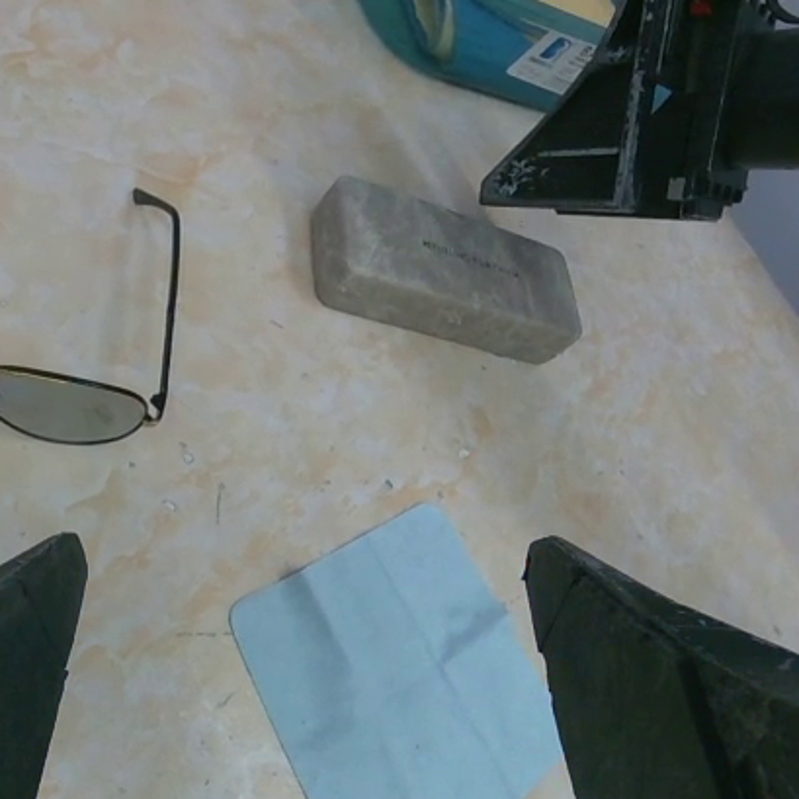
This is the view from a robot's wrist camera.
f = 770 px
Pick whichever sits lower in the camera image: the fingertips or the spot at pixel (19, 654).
the spot at pixel (19, 654)
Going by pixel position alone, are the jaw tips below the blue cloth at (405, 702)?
no
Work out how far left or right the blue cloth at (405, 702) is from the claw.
right by 1.7 inches
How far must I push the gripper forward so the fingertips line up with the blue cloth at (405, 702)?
around 1.9 inches
